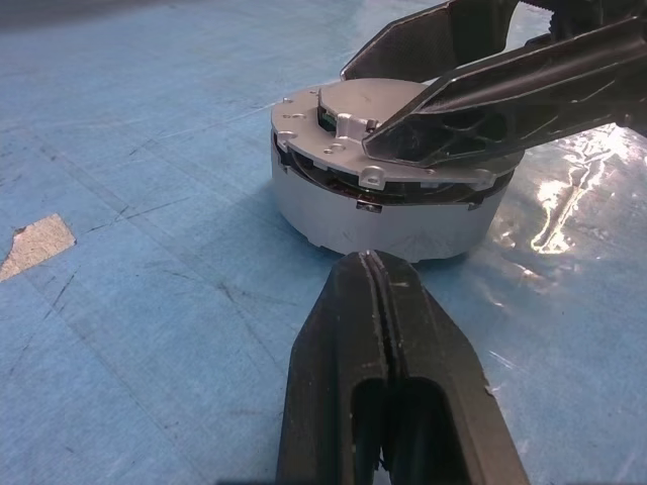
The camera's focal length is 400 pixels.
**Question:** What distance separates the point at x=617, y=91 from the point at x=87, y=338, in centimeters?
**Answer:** About 16.0 centimeters

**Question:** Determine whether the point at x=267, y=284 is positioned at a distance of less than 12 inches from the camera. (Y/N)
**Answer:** Y

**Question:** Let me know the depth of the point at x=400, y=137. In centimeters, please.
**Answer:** About 11.4 centimeters

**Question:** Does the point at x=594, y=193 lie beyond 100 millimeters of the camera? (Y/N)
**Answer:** Y

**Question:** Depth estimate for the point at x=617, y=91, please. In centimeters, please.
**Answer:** About 9.6 centimeters

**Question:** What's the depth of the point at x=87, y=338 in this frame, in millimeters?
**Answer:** About 120 millimeters

